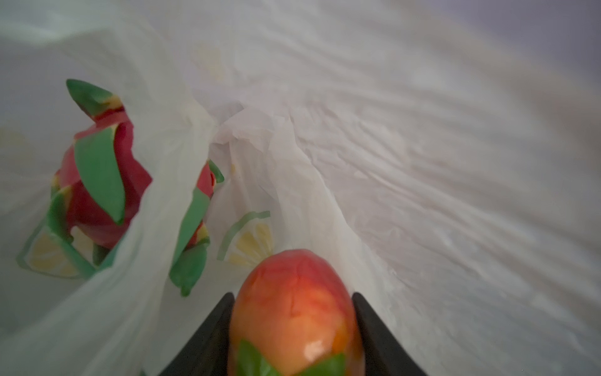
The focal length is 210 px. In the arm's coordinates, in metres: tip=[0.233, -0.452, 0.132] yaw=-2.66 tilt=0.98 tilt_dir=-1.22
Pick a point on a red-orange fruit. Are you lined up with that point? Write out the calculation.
Red-orange fruit: at (293, 309)
Going straight down, the gripper lands at: (293, 307)
Error right in the picture ≈ -0.006 m
Error up in the picture ≈ 0.000 m
Picture right, in the arm's axes = (cos(yaw), sin(yaw)) = (cos(-2.66), sin(-2.66)) = (-0.886, -0.463)
Picture up, in the arm's axes = (-sin(yaw), cos(yaw)) = (0.463, -0.886)
Move = error right × picture right + error up × picture up = -0.006 × (-0.886, -0.463) + 0.000 × (0.463, -0.886) = (0.005, 0.003) m
Goal = tip + move = (0.233, -0.452) + (0.005, 0.003) = (0.238, -0.449) m
Length of the move = √(0.005² + 0.003²) = 0.006 m
Lined up (within 0.02 m)? 0.006 < 0.02, so yes
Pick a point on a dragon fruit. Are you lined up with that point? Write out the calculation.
Dragon fruit: at (97, 182)
Going straight down, the gripper lands at: (293, 307)
Error right in the picture ≈ -0.098 m
Error up in the picture ≈ 0.051 m
Picture right, in the arm's axes = (cos(yaw), sin(yaw)) = (cos(-2.66), sin(-2.66)) = (-0.886, -0.463)
Picture up, in the arm's axes = (-sin(yaw), cos(yaw)) = (0.463, -0.886)
Move = error right × picture right + error up × picture up = -0.098 × (-0.886, -0.463) + 0.051 × (0.463, -0.886) = (0.110, 0.000) m
Goal = tip + move = (0.233, -0.452) + (0.110, 0.000) = (0.343, -0.452) m
Length of the move = √(0.110² + 0.000²) = 0.110 m
Lined up (within 0.02 m)? 0.110 ≥ 0.02, so no
